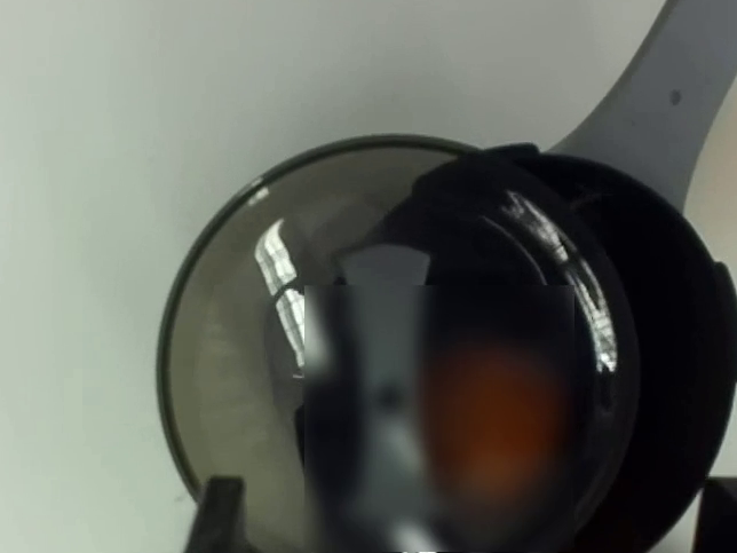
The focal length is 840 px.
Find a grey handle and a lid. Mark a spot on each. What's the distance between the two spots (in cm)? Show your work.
Grey handle: pixel (646, 131), depth ≈ 20.7 cm
Lid: pixel (421, 457), depth ≈ 18.8 cm
Difference in the image plane ≈ 9.8 cm
Depth difference = 20.7 − 18.8 = 1.9 cm
Total distance = √(difference in the image plane² + depth difference²) = √(9.8² + 1.9²) = 10.0 cm
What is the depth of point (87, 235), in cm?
25.7
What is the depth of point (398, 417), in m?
0.186
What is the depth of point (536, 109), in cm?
27.4
